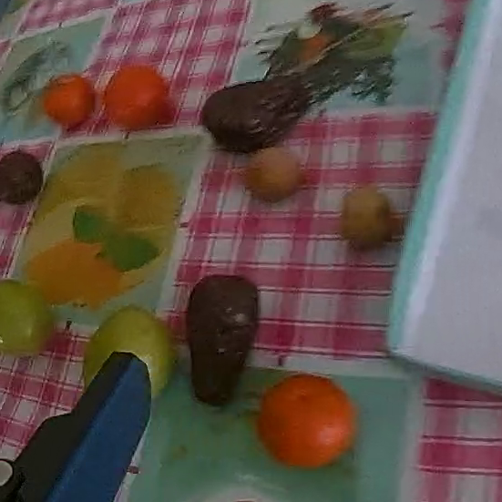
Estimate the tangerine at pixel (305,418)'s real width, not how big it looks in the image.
Approximately 36 mm
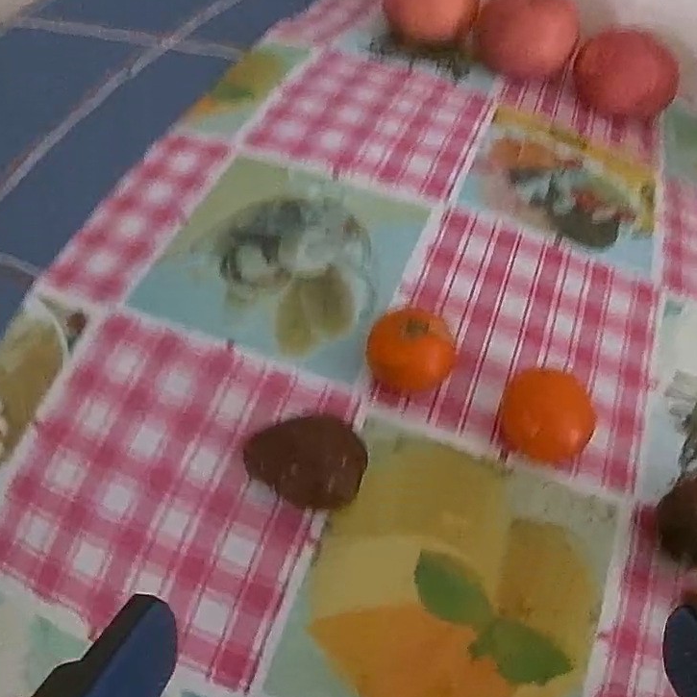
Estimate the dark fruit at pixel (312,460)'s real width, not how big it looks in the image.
Approximately 45 mm
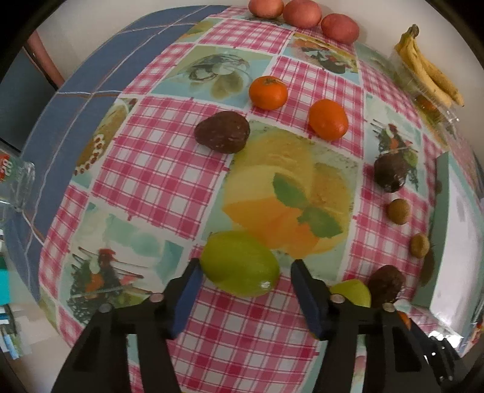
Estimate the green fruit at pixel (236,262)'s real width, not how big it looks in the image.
Approximately 49 mm
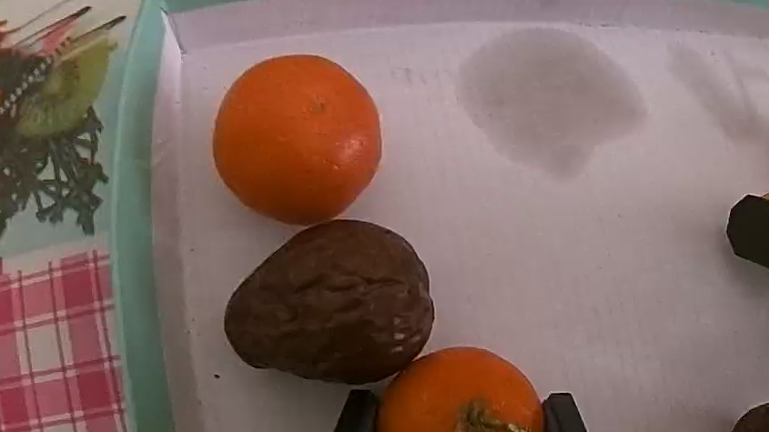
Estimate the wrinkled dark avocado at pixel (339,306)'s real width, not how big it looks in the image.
Approximately 41 mm
